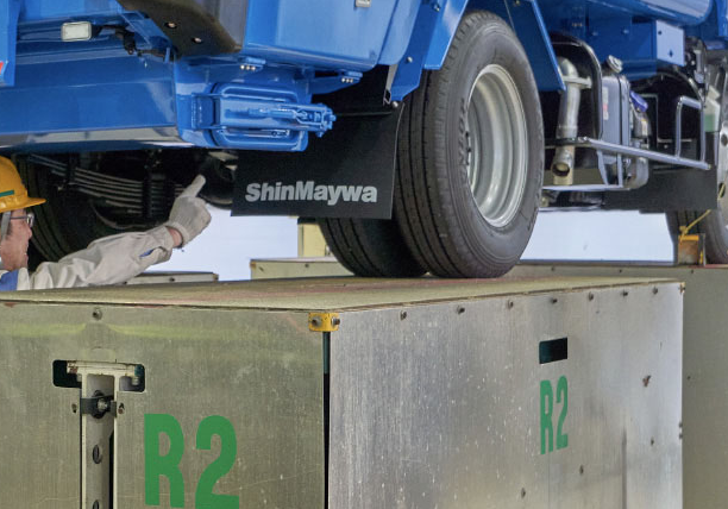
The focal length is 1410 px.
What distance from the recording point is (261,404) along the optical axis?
2.70 metres

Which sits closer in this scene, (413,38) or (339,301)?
(339,301)

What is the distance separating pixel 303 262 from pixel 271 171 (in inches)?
121

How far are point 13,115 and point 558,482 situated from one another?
5.46 ft

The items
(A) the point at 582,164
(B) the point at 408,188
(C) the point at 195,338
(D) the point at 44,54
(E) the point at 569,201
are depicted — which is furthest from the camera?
(E) the point at 569,201

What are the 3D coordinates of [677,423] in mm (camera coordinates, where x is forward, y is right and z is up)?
(4669, 1012, -545)

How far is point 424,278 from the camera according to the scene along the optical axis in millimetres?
4332

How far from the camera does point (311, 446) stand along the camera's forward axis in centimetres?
265

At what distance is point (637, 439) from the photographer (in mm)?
4275

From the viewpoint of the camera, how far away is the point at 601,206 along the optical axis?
20.3ft

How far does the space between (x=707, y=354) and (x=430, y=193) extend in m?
2.68

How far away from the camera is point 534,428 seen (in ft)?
11.7

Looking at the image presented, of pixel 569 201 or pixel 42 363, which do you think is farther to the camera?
pixel 569 201

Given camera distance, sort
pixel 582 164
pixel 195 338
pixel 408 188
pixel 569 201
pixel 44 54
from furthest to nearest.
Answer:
pixel 569 201, pixel 582 164, pixel 408 188, pixel 44 54, pixel 195 338

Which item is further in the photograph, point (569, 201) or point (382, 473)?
point (569, 201)

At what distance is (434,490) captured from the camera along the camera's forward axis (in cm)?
304

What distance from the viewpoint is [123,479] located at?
2871 mm

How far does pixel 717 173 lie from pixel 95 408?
4.14 m

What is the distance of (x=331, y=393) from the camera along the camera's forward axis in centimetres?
265

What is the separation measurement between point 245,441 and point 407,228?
4.97 ft

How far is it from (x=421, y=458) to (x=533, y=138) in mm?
1810

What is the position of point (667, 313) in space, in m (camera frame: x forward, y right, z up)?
(4.57, 0.97, -0.19)

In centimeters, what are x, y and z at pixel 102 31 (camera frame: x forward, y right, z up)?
(320, -60, 51)
